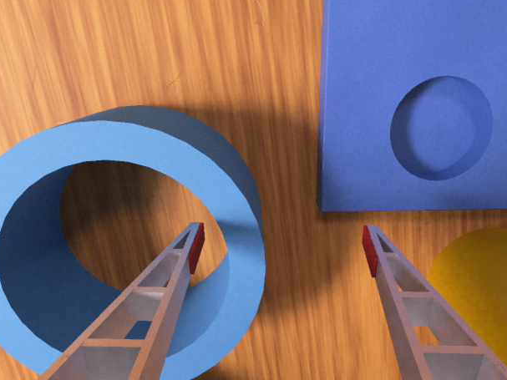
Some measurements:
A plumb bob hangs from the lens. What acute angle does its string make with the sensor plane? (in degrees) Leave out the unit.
73
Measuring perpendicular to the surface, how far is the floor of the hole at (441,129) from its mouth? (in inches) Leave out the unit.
0.5
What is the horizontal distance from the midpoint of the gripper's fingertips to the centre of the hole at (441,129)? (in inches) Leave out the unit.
2.8
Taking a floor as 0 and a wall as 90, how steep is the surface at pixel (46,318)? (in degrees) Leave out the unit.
90
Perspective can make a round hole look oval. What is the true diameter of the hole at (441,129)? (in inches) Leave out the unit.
1.7
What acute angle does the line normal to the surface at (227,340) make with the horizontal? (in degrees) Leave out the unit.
90
